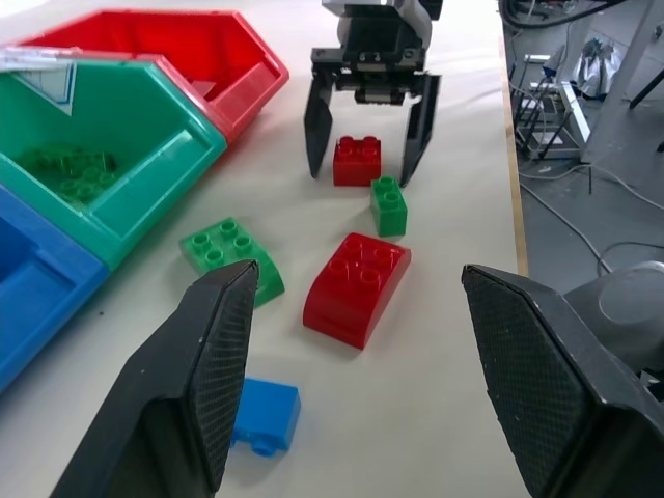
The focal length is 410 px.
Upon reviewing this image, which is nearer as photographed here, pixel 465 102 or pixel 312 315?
pixel 312 315

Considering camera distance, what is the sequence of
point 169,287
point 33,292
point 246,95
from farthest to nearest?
point 246,95 > point 169,287 > point 33,292

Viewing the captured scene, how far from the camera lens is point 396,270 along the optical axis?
198mm

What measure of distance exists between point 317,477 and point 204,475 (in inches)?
3.39

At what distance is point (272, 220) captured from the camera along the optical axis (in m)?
0.25

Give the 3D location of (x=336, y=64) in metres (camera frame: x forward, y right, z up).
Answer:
(0.268, 0.003, 0.122)

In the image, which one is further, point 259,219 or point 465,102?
point 465,102

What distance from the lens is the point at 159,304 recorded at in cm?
21.1

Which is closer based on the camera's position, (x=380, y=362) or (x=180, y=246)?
(x=380, y=362)

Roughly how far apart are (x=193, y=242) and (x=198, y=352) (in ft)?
0.53

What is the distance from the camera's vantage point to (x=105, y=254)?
0.19m

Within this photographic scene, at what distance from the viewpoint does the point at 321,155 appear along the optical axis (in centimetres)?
28.4

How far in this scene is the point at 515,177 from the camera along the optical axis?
26.6cm

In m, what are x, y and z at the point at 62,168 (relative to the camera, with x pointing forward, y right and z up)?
(0.284, -0.189, 0.058)

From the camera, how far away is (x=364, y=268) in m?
0.20

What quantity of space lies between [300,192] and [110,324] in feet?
0.45

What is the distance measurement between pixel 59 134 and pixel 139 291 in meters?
0.16

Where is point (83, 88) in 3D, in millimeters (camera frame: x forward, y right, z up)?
(276, -170, 111)

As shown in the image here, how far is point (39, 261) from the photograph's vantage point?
0.17m

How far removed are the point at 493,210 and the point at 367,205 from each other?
0.07 m

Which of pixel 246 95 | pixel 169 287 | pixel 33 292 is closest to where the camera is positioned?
pixel 33 292

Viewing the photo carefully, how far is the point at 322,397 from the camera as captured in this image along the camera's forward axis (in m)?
0.16

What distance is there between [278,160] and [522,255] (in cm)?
18.1
